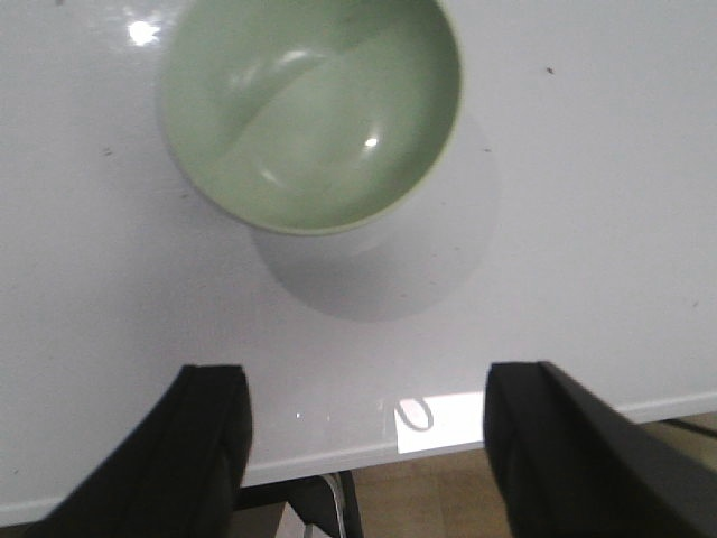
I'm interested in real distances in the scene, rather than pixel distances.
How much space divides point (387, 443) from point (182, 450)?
0.220 m

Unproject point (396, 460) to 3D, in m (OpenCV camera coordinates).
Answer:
(0.021, 0.106, 0.288)

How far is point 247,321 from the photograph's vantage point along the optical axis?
29.5cm

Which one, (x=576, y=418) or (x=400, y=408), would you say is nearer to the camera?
(x=576, y=418)

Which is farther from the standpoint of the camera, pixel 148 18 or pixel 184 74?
pixel 148 18

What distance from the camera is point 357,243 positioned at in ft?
0.984

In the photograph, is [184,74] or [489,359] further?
[489,359]

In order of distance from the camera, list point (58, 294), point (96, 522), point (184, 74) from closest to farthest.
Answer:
point (96, 522)
point (184, 74)
point (58, 294)

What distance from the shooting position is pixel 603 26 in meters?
0.315

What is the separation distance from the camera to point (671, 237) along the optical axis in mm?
302

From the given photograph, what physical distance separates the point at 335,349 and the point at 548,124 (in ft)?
0.559

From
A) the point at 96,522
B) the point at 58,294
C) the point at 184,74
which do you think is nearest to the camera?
the point at 96,522

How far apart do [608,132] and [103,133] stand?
10.94 inches

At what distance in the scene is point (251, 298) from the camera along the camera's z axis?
29.6cm

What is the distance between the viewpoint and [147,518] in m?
0.072

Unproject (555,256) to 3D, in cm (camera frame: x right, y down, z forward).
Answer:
(10.9, 0.0, 30.0)

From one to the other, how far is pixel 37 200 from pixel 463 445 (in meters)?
0.261

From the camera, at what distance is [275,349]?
0.962 feet

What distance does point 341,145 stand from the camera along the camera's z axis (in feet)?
1.002

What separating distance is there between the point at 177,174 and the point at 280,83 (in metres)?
0.076

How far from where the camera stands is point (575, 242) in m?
0.301

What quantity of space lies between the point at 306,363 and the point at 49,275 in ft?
0.472

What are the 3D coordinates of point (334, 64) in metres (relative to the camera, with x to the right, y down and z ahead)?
(-0.011, -0.107, 0.309)
